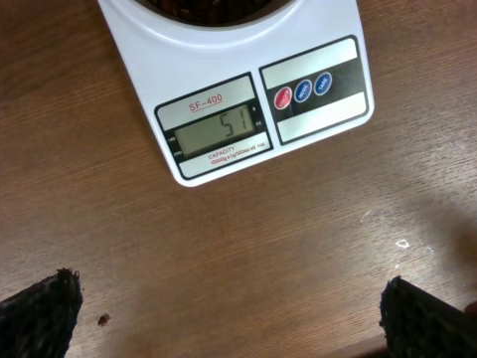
**Question:** Along the approach axis only, how far from the fingertips to the scale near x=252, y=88? (Unit: inches) Round it. Spell it out.
**Answer:** Six inches.

**Question:** Need to know: does aligning with the scale require a leftward move of the jaws?
**Answer:** No.

